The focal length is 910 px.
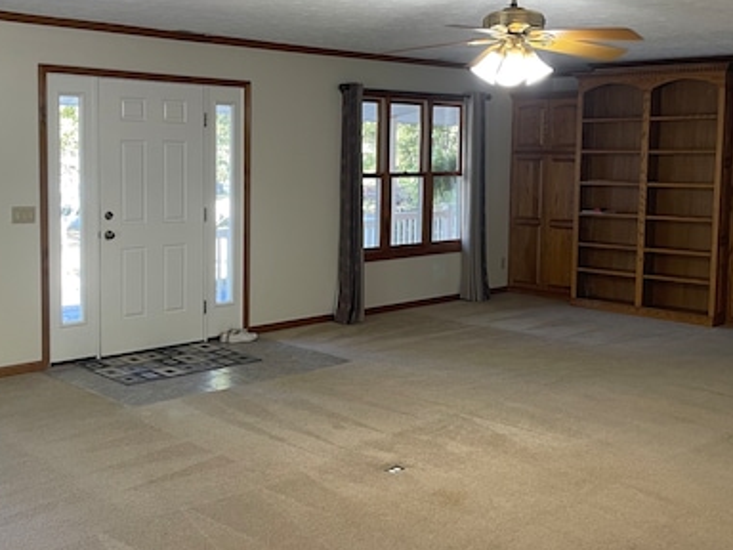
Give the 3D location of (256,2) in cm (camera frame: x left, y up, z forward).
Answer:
(64, 159, 524)

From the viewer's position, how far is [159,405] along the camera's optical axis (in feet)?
17.7

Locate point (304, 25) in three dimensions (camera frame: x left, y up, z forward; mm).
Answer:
(428, 1717, 6185)

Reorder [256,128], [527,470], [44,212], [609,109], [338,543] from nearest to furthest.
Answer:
[338,543] → [527,470] → [44,212] → [256,128] → [609,109]

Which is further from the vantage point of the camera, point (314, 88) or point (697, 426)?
point (314, 88)

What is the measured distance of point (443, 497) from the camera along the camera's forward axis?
4.11 m

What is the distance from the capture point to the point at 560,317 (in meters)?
8.45

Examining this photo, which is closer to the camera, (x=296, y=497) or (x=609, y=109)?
(x=296, y=497)

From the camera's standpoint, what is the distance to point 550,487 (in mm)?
4244

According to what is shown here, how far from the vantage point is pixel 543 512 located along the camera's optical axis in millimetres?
3965

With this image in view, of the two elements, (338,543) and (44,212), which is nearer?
(338,543)

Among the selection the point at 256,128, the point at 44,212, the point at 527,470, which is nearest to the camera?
the point at 527,470

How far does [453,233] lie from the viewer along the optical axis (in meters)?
9.21

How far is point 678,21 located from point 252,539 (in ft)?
14.0

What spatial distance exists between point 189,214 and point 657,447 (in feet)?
12.5

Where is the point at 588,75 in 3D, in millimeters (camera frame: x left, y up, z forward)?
(-2166, 1947, 8856)

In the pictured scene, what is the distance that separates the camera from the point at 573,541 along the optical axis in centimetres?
369

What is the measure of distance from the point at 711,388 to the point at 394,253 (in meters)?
3.36

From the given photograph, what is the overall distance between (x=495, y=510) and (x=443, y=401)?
1.65 metres

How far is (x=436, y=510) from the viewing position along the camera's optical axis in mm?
3956

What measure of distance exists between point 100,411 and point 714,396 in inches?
150

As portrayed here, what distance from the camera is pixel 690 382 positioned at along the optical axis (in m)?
6.17

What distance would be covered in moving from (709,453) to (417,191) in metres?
4.57
